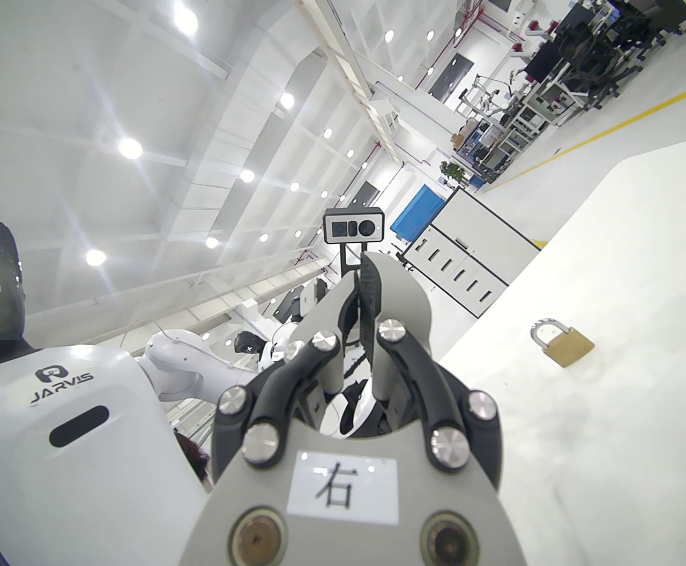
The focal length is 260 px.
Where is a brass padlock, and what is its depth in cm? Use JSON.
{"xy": [568, 347], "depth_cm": 28.4}
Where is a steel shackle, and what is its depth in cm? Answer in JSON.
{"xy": [537, 325], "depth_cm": 29.5}
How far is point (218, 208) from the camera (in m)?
3.839
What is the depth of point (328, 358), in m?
0.081
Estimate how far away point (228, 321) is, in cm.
508.2
